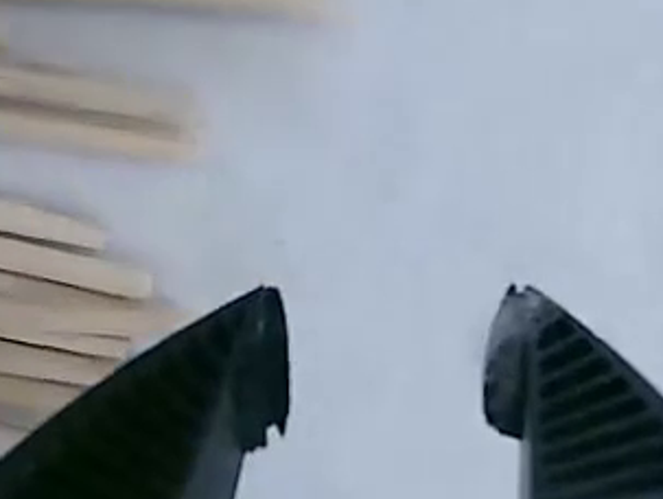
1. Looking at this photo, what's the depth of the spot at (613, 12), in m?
The depth of the spot at (613, 12) is 0.191 metres.
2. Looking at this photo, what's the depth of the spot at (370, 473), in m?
The depth of the spot at (370, 473) is 0.211 metres.
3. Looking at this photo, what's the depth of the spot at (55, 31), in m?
The depth of the spot at (55, 31) is 0.176 metres.
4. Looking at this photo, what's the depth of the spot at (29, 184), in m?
The depth of the spot at (29, 184) is 0.183 metres.
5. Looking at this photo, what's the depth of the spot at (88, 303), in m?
The depth of the spot at (88, 303) is 0.191 metres.
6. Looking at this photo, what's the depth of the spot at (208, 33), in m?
The depth of the spot at (208, 33) is 0.181 metres.
